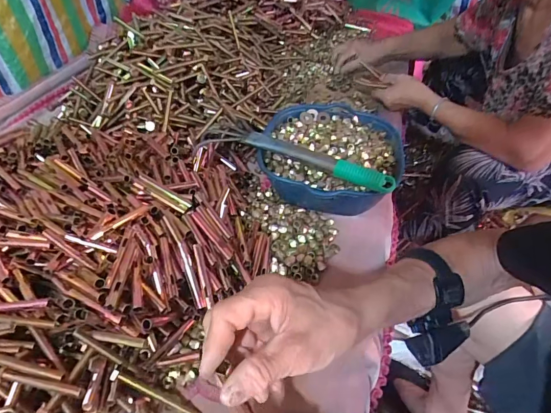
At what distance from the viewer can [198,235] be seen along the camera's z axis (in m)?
0.50

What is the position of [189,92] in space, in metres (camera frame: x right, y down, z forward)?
(-0.171, -0.228, 0.741)

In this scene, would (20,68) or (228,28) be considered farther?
(20,68)

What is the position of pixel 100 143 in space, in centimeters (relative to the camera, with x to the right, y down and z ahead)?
(-30.2, -11.0, 64.8)

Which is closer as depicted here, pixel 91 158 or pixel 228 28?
pixel 91 158

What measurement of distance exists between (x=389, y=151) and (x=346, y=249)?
7.45 inches

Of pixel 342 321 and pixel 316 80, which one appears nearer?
pixel 342 321

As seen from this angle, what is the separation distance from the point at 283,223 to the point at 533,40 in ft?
1.93

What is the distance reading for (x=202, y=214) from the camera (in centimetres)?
52.0

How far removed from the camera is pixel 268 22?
1.03 m

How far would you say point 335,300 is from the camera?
299 mm

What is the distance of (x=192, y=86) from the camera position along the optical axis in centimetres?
72.8

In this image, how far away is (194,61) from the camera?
0.72 metres

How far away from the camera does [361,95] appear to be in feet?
2.86

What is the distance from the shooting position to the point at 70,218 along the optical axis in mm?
491

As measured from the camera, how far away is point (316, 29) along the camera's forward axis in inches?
44.84

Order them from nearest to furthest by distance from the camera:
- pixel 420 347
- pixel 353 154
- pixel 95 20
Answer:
pixel 420 347 → pixel 353 154 → pixel 95 20

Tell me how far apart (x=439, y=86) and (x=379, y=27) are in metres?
0.28

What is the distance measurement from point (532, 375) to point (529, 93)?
0.52 m

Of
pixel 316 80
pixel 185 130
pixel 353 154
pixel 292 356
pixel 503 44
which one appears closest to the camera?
pixel 292 356

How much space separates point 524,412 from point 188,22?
2.978 feet

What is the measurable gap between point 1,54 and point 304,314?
1.05 meters

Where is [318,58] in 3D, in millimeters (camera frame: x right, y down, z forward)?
(122, -416, 1041)
